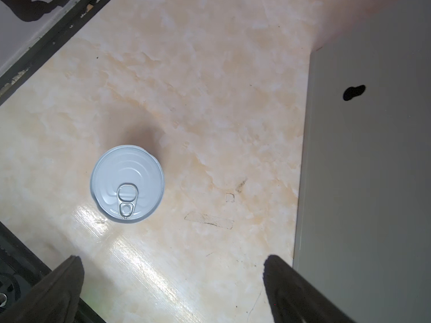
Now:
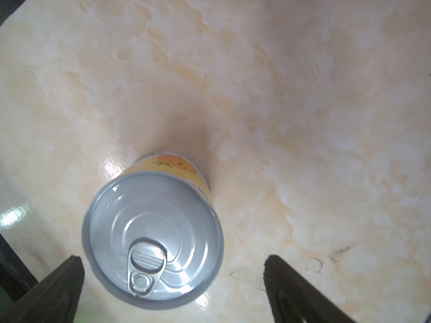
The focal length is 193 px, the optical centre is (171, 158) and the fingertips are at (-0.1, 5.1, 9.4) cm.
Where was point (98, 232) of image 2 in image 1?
[99, 186]
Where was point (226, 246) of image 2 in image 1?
[177, 198]
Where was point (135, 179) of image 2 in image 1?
[114, 152]
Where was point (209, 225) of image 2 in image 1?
[156, 168]
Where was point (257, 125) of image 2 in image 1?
[177, 123]
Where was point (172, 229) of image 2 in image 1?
[138, 175]
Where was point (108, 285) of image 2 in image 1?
[108, 216]
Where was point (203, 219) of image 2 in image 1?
[152, 165]
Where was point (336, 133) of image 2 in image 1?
[218, 120]
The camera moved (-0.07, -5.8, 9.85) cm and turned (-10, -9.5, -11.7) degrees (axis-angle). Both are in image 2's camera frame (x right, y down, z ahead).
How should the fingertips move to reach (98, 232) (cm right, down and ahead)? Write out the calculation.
Same point in image 1: (99, 186)
Lens distortion: small
Without the rotation = (99, 186) rotated by (10, 9.5, 11.7) degrees = (133, 141)
Disparity in y = 141 − 232 = -91 px
Pixels from centre = 141 − 158 = -17 px
Depth = (focal length × move down − pixels from centre × move ahead) ÷ disparity = (193 × (-5.8) − (-17) × 9.85) ÷ (-91) = (-1119.4 − (-167.45)) ÷ (-91) = -951.95 ÷ (-91) = 10.5 cm
Right of the camera ≈ -4.0 cm
Down from the camera ≈ 3.8 cm
Offset = (right, down, depth) − fingertips = (-4.0, 3.8, 10.5) − (-0.1, 5.1, 9.4) = (-3.9, -1.3, 1.1) cm
Between the fingers? no
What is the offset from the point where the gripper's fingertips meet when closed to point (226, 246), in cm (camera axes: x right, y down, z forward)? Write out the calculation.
Same point in image 1: (177, 198)
Lens distortion: small
Without the rotation = (177, 198) rotated by (10, 9.5, 11.7) degrees = (204, 168)
Disparity in y = 168 − 246 = -78 px
Pixels from centre = 168 − 158 = 10 px
Depth = (focal length × move down − pixels from centre × move ahead) ÷ disparity = (193 × (-5.8) − 10 × 9.85) ÷ (-78) = (-1119.4 − 98.5) ÷ (-78) = -1217.9 ÷ (-78) = 15.6 cm
Right of the camera ≈ 4.5 cm
Down from the camera ≈ 6.6 cm
Offset = (right, down, depth) − fingertips = (4.5, 6.6, 15.6) − (-0.1, 5.1, 9.4) = (4.6, 1.5, 6.2) cm
Between the fingers? no
